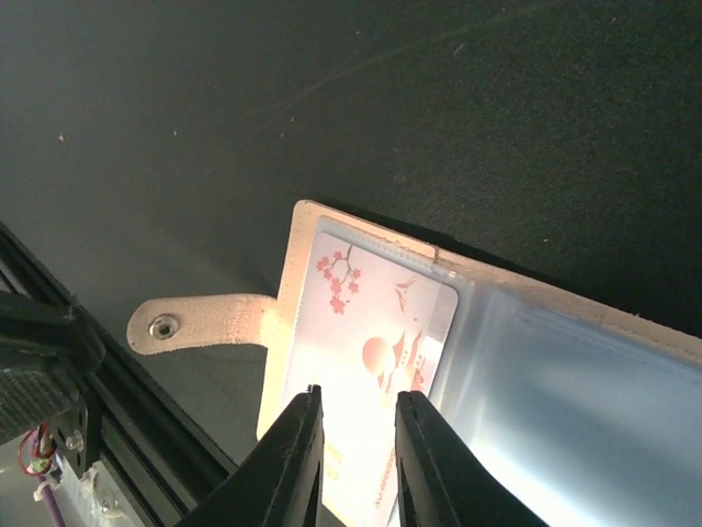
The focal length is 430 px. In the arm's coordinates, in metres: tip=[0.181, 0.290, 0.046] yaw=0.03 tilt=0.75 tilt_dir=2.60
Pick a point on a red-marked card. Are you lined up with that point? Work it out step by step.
Red-marked card: at (374, 318)
Spot straight below the gripper: (430, 375)
Offset right in the picture ≈ -0.021 m
Offset up in the picture ≈ 0.014 m
Picture right, in the arm's axes = (cos(yaw), sin(yaw)) = (cos(0.03), sin(0.03)) = (1.000, 0.030)
Picture up, in the arm's axes = (-sin(yaw), cos(yaw)) = (-0.030, 1.000)
Move = offset right × picture right + offset up × picture up = -0.021 × (1.000, 0.030) + 0.014 × (-0.030, 1.000) = (-0.021, 0.013) m
Target = tip + move = (0.181, 0.290) + (-0.021, 0.013) = (0.160, 0.303) m
Distance to move = √((-0.021)² + 0.013²) = 0.025 m
Lined up (within 0.02 m)? 0.025 ≥ 0.02, so no
